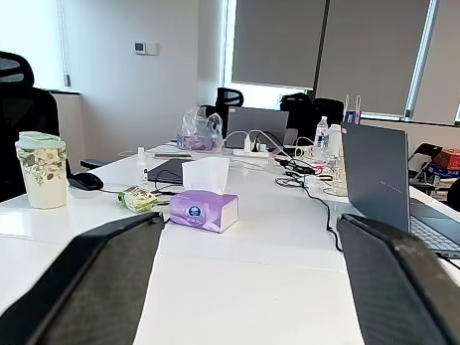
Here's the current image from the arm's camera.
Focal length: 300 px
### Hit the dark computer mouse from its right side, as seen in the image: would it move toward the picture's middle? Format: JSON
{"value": "no"}

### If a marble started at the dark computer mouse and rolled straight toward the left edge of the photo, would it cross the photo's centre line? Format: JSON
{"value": "no"}

